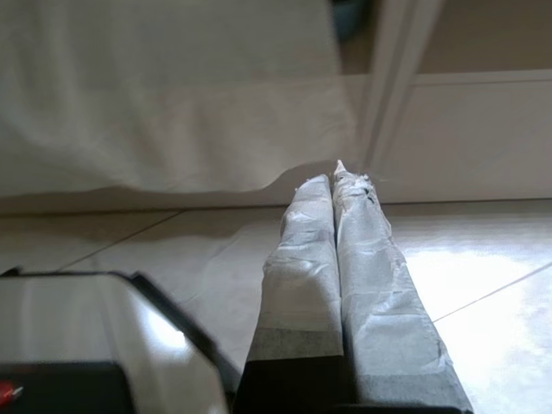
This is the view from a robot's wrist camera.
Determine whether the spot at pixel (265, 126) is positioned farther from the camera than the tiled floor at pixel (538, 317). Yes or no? No.
